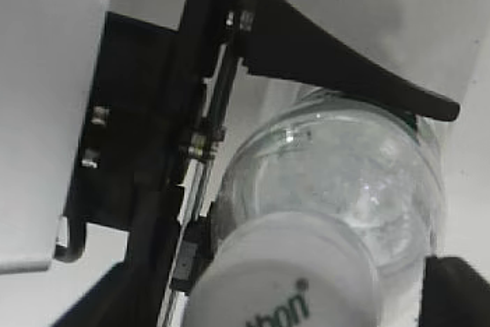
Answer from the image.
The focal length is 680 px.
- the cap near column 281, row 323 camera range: 4 in.
